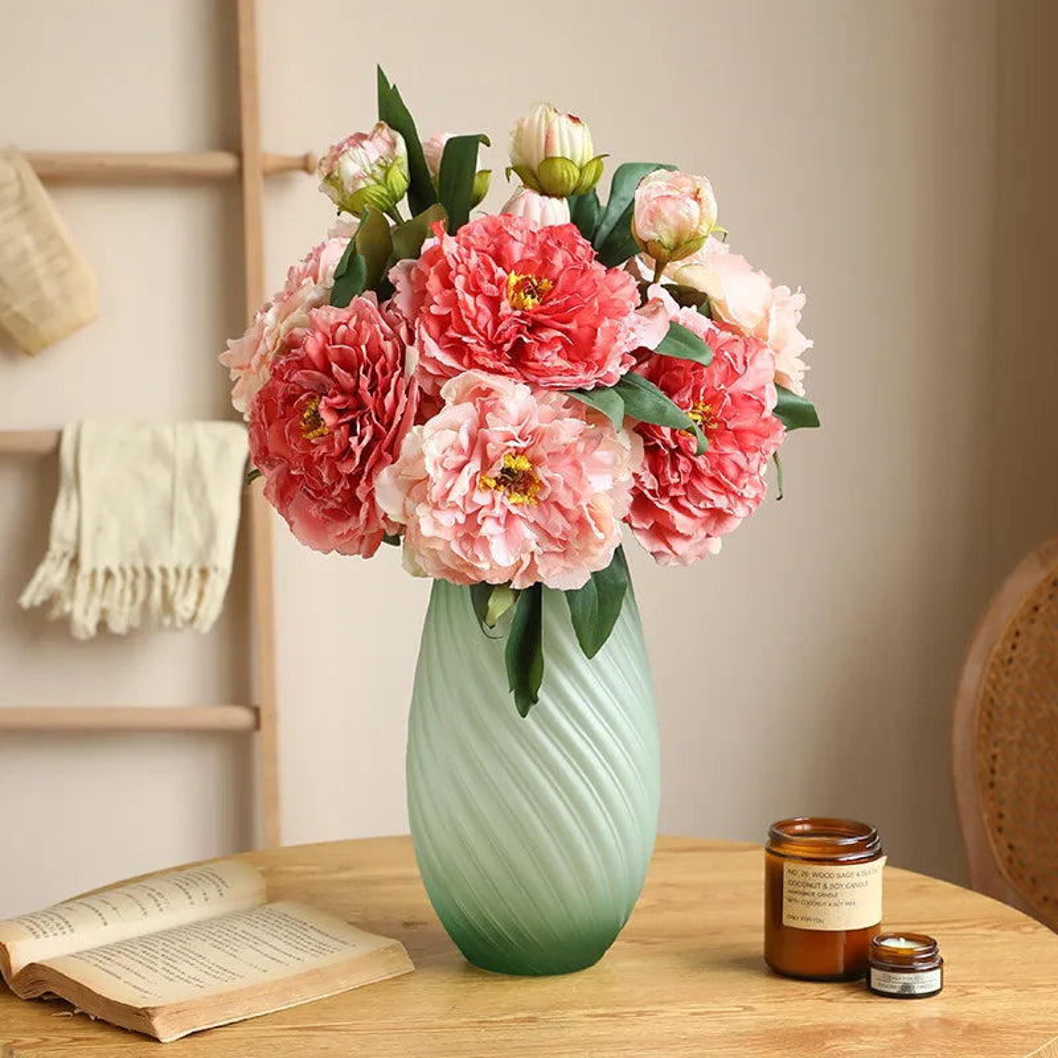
I'd like the real length of the book page near (217,955), please. Answer in cm.
Maybe 22cm.
How far do you reckon the book page near (217,955) is from the small amber jar near (821,897), in cm?
Somewhere around 39cm.
Measure the width of the beige fringed throw near (143,525) from the image. Answer in cm.
Best guess: 20cm.
At what distance from the camera does the green ceramic vase appear, in cm?
Maybe 144cm.
Would a ruler show the small amber jar near (821,897) as wider than 10cm? True or false?
False.
Width of the artificial peony bouquet please. Answer in cm.
Roughly 37cm.
What's the physical length of the green ceramic vase, in cm?
25cm end to end.
